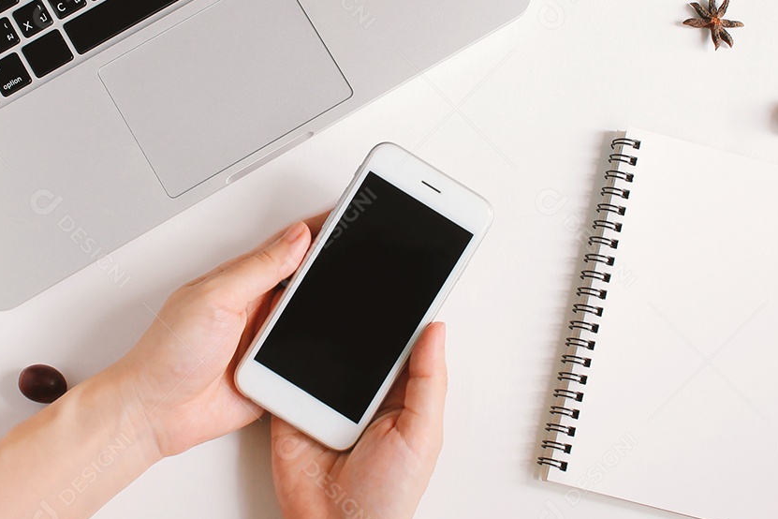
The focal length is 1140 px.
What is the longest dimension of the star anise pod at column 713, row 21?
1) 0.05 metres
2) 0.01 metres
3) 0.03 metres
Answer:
3)
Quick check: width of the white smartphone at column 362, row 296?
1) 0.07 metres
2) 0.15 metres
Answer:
1)
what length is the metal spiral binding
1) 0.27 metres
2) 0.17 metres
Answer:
2)
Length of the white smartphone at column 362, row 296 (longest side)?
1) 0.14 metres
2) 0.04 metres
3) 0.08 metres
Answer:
1)
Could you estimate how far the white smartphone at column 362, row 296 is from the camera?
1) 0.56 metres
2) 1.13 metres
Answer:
1)
